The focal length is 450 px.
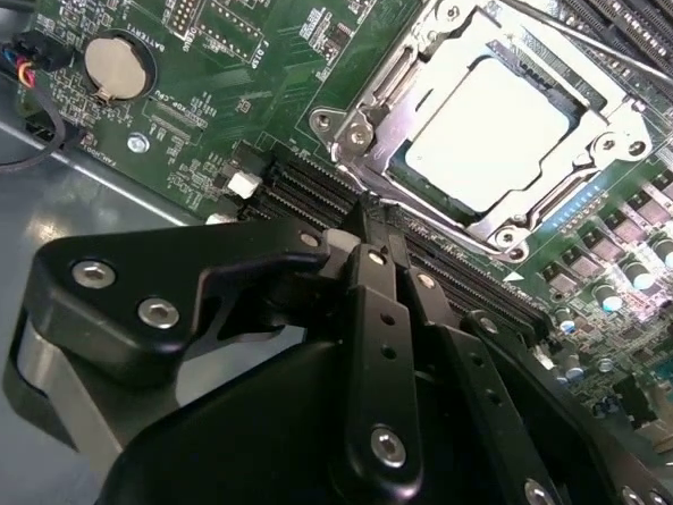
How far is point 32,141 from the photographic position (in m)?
0.161

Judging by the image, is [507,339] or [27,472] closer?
[507,339]

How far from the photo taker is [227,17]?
140 mm

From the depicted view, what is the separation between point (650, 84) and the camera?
141 mm

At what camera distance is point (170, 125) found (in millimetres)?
162

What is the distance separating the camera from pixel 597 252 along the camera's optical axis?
171 millimetres

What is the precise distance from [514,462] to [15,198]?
15.9cm

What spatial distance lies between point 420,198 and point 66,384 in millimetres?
132

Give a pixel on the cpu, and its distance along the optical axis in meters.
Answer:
(486, 129), 0.146 meters

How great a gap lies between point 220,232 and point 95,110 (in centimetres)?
10.0

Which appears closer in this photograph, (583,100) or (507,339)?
(507,339)

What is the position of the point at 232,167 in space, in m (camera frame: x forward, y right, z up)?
(0.170, -0.039, 0.032)

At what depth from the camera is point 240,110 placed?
157 millimetres

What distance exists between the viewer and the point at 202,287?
8.2 centimetres

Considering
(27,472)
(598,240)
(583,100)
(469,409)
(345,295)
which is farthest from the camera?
(27,472)

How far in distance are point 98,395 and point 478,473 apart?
0.059m

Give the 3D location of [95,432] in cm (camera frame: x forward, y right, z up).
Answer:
(6.5, -3.5, -2.6)

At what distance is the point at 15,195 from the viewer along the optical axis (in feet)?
0.475
